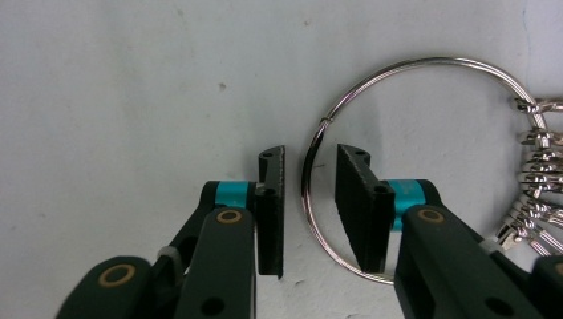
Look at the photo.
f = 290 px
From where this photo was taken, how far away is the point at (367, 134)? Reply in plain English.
Its depth is about 10.3 cm.
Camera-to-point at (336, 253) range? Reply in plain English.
It's about 11.6 cm away.
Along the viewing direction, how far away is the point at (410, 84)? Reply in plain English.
I'd say 9.7 cm.
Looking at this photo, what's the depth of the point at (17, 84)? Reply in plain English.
About 10.1 cm.
